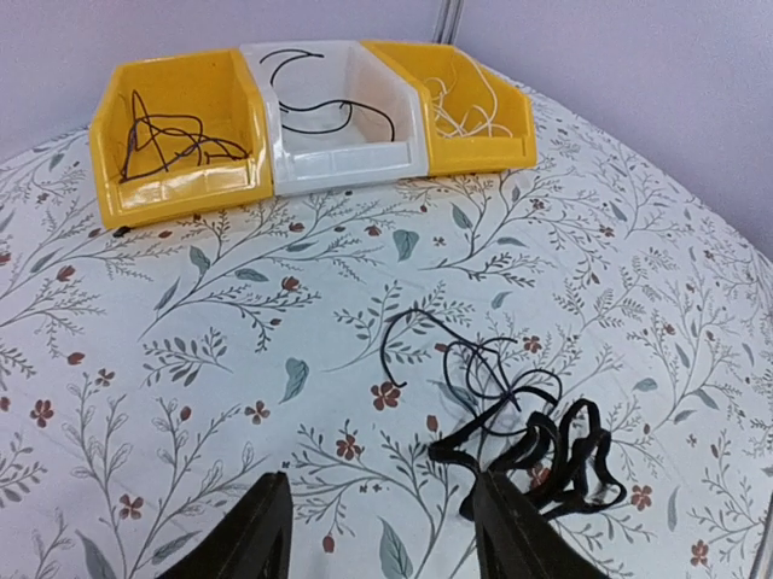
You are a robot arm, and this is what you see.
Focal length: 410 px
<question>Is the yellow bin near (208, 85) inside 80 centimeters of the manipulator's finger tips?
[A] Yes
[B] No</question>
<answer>[A]</answer>
